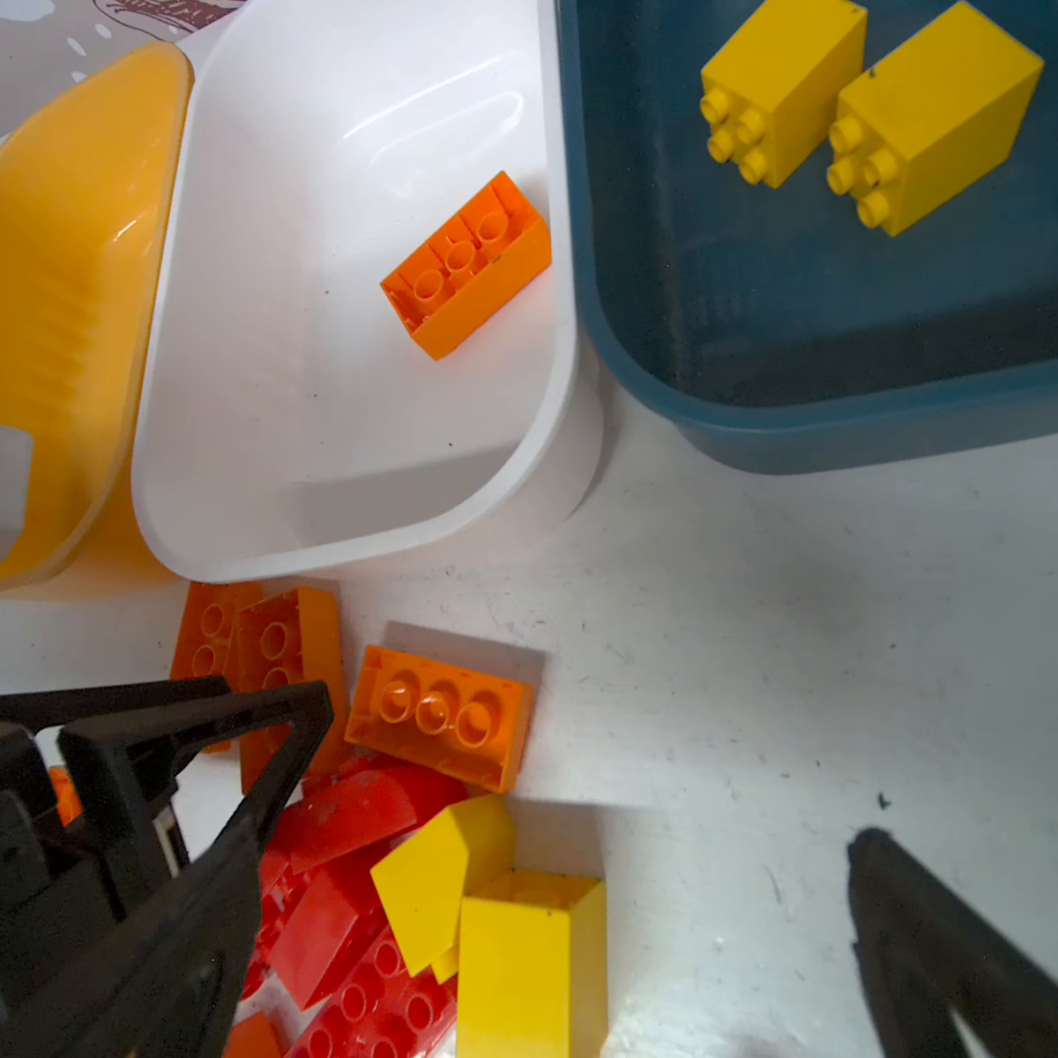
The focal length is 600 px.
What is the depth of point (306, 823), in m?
0.185
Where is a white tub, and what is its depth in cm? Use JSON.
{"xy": [324, 450], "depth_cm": 25.9}
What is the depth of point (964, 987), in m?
0.068
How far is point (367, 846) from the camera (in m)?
0.185
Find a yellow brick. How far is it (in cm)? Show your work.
Location: (930, 115)
Edges: (886, 56), (977, 179)
Apparent size = √((977 - 886)² + (179 - 56)²) = 153 px
True size ≈ 4.4 cm
Depth = focal length × true size / apparent size = 600 × 4.4 / 153 = 17.3 cm
